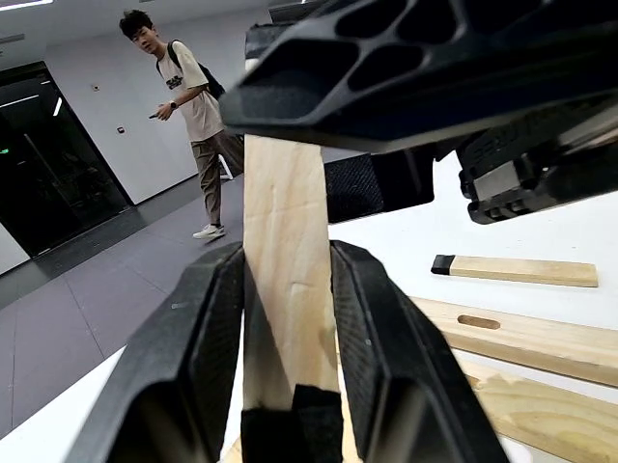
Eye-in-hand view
What's the distance from my viewpoint to the surface at 296,31 in inches? -> 2.4 in
Which of the two, the surface at 540,265 or the surface at 362,261, is further from the camera? -> the surface at 540,265
the depth at the surface at 311,176 in inches? -> 3.9 in
